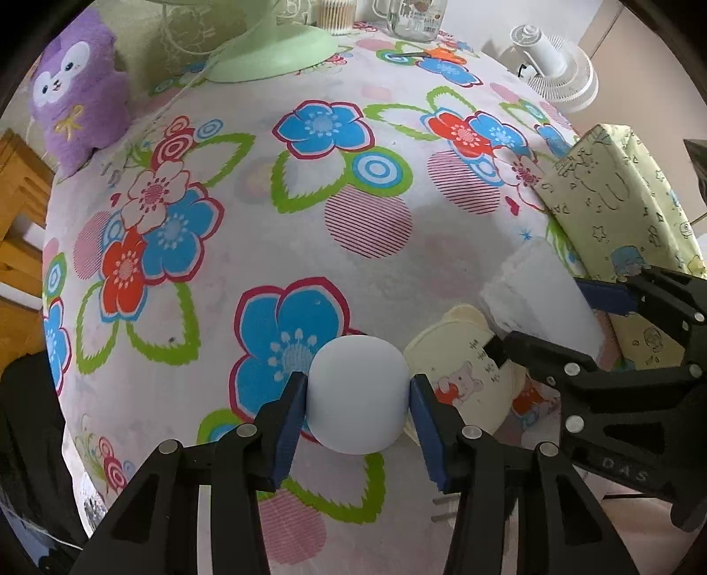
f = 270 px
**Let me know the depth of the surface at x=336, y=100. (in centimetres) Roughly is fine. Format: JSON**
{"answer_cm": 19}

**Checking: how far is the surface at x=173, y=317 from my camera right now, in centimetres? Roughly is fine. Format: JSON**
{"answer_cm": 14}

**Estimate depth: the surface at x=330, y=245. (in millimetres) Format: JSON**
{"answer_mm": 157}

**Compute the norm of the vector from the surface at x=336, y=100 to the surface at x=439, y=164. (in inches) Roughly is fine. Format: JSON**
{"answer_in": 4}

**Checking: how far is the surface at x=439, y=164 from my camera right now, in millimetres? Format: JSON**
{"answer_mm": 181}

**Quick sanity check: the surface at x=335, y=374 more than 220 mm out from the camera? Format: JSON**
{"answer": false}

